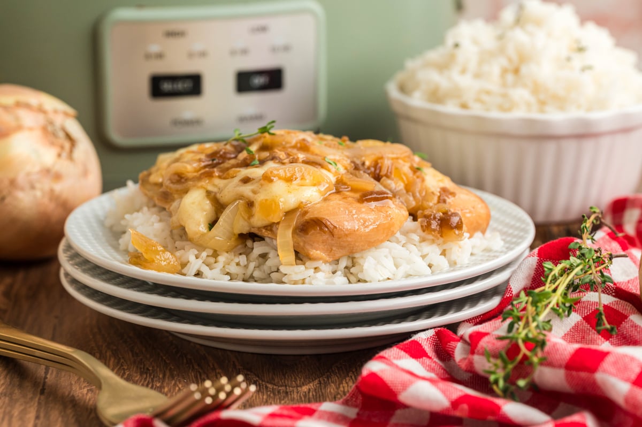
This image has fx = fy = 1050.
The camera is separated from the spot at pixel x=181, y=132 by 69.6 cm.
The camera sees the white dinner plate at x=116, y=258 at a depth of 51.9 cm.
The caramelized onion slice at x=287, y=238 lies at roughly 49.4 cm from the camera.
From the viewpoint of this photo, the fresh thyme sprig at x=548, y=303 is 48.1 cm away.
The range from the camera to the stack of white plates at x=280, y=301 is 49.1 cm.
